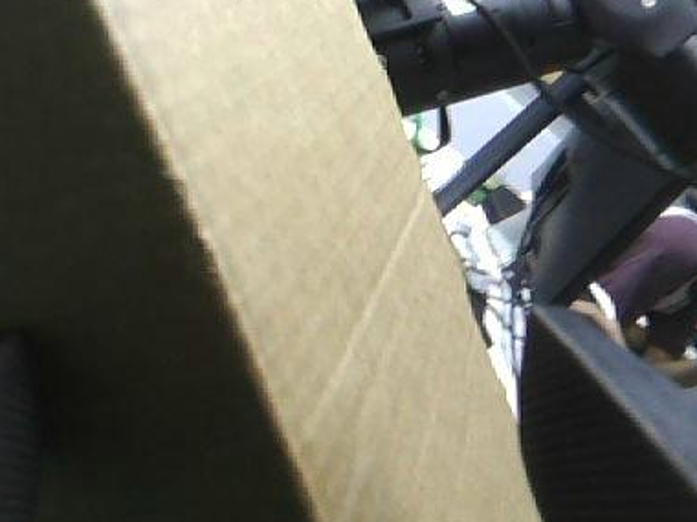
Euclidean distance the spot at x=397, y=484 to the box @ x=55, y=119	8 cm.
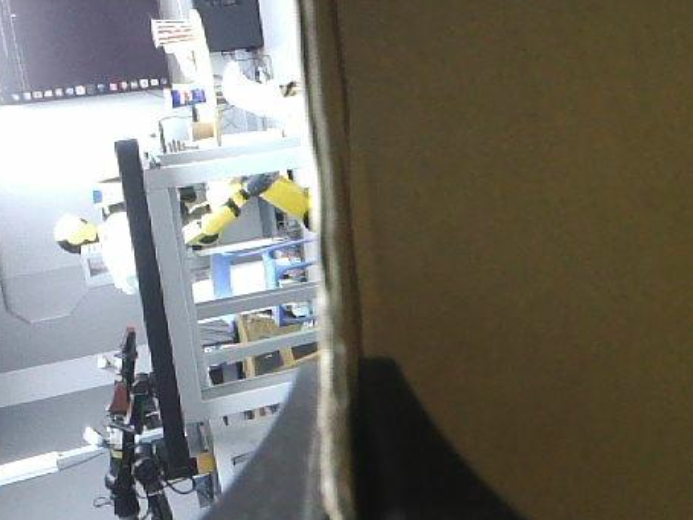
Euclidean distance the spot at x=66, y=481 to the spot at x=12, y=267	183 cm.
